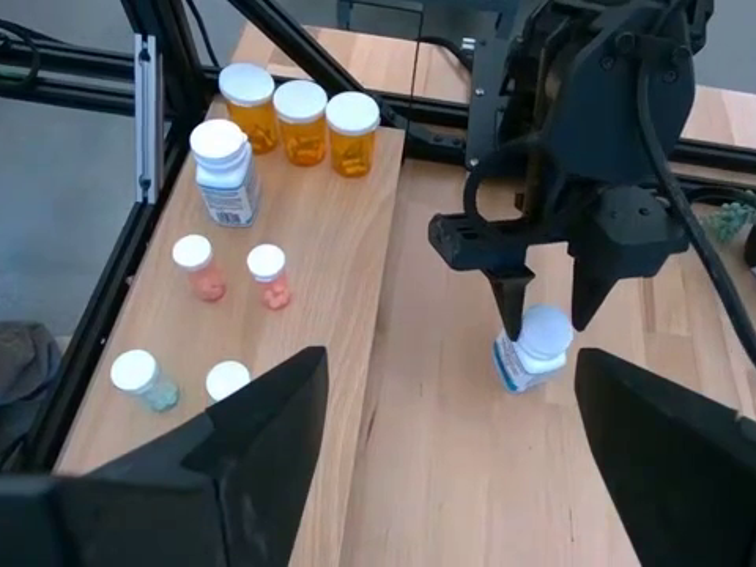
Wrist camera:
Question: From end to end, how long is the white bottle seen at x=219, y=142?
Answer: ~9.0 cm.

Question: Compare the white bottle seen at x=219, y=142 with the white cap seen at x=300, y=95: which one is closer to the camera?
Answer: The white bottle.

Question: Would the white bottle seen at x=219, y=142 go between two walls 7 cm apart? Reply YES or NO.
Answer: YES.

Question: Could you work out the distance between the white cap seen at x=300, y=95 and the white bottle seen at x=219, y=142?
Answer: ~9.3 cm.

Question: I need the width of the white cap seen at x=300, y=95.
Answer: ~4.3 cm.

